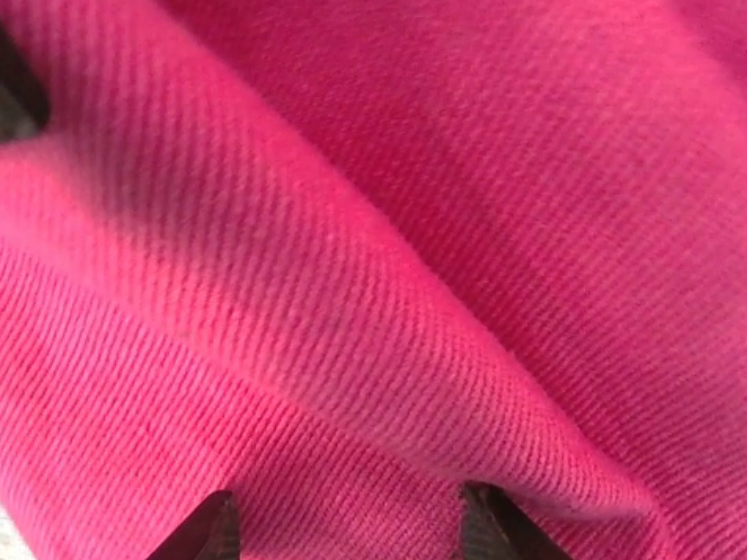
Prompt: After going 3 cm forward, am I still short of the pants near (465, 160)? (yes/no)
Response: no

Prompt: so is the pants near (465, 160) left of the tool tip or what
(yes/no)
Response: no

